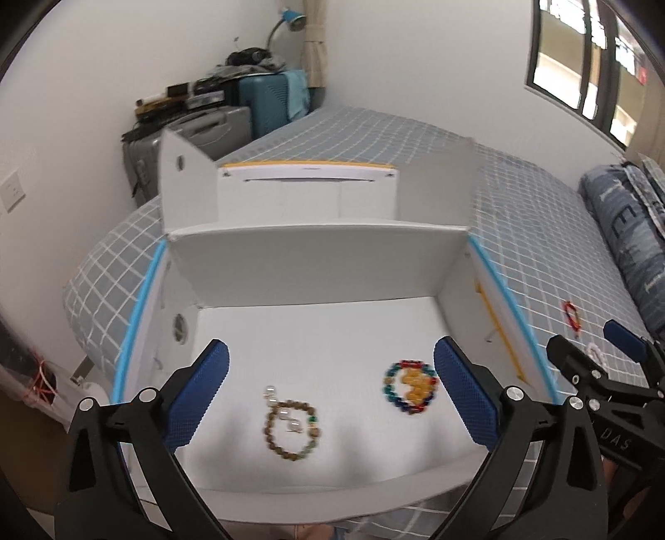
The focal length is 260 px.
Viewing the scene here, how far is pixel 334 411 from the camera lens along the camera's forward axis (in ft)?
0.753

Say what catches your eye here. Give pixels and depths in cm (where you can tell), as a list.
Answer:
- brown bead bracelet (291, 429)
- open white cardboard box (316, 266): 27.3 cm
- multicoloured bead bracelet (409, 386)

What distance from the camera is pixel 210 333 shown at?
27.6 cm

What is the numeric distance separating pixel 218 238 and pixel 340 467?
247 millimetres

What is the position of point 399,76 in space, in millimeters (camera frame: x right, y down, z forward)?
(320, -912, 897)

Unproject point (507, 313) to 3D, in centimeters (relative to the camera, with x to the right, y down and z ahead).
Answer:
(17.0, 3.9, 20.1)

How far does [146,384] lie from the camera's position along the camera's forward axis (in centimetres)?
14.9

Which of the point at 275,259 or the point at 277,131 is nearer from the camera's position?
the point at 275,259

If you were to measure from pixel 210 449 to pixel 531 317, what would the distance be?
1.590ft

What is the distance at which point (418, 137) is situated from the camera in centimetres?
89.9

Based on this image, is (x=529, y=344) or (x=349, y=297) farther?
(x=349, y=297)

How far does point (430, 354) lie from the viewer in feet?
0.921

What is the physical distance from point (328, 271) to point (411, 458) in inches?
8.69

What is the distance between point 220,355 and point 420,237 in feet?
0.753

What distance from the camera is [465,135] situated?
95.4 centimetres

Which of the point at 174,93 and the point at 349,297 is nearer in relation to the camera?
the point at 349,297

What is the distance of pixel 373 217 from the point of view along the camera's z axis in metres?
0.473

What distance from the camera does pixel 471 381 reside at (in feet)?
0.243
